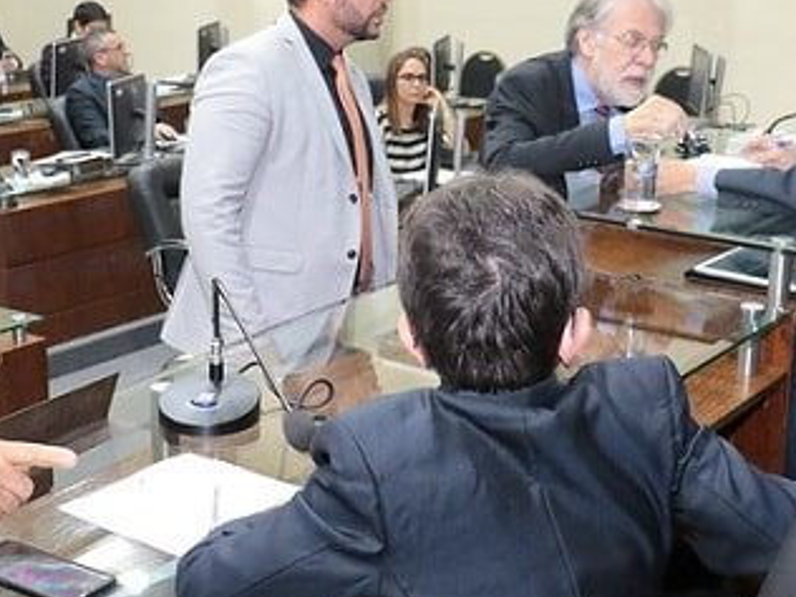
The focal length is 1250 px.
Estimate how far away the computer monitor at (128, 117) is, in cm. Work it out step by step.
Edges: (130, 74), (132, 157)
Actual size across the view ≈ 33.1 cm
Apparent size = sqrt((132 - 130)^2 + (157 - 74)^2) = 83 px
Distance from the camera = focal length * actual size / apparent size = 1250 * 33.1 / 83 = 498.5 cm
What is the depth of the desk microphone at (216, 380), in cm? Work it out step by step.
Edges: (224, 293), (162, 421)
Actual size across the view ≈ 19.4 cm
Apparent size = sqrt((224 - 162)^2 + (421 - 293)^2) = 142 px
Distance from the camera = focal length * actual size / apparent size = 1250 * 19.4 / 142 = 170.8 cm
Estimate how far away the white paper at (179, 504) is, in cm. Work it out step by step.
Edges: (59, 509), (300, 488)
Actual size across the view ≈ 29.2 cm
Apparent size = sqrt((300 - 59)^2 + (509 - 488)^2) = 242 px
Distance from the camera = focal length * actual size / apparent size = 1250 * 29.2 / 242 = 150.8 cm
